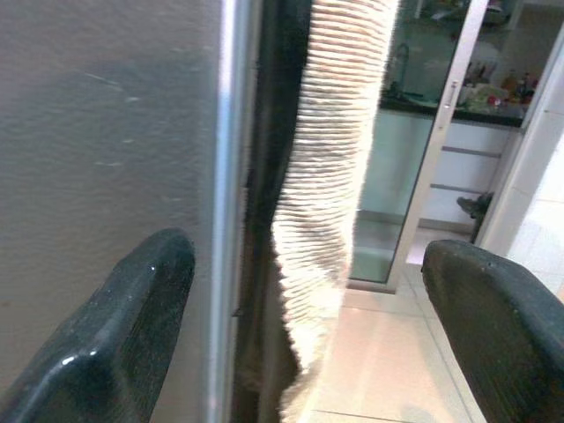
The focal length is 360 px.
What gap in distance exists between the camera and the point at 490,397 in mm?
68

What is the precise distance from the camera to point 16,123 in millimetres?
103

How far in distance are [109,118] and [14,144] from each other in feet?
0.109

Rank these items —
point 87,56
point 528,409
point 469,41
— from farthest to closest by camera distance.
point 469,41 > point 87,56 > point 528,409

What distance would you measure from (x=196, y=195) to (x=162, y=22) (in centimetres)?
4.4

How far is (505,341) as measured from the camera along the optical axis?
0.213 ft

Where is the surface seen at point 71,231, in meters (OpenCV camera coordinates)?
(-0.064, 0.006, 0.108)

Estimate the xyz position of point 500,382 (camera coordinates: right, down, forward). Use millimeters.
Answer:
(39, 31, 65)

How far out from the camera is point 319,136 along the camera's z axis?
0.092 m

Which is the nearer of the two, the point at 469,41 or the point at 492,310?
the point at 492,310

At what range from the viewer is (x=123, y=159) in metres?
0.098

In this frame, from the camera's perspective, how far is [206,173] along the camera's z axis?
9.7 centimetres

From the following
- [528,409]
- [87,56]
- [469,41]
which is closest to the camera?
[528,409]

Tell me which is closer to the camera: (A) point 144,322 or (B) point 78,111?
(A) point 144,322

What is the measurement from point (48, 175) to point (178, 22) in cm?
5.9

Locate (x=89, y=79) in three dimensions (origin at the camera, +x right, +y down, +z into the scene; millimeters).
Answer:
(-50, -34, 93)

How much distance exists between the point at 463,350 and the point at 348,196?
4.6 cm

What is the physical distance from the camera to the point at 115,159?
0.323 feet

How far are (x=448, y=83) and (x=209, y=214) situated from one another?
4.472ft

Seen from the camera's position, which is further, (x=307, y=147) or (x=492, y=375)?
(x=307, y=147)

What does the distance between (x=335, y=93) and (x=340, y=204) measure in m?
0.030

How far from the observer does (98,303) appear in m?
0.061

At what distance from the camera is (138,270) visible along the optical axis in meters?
0.069
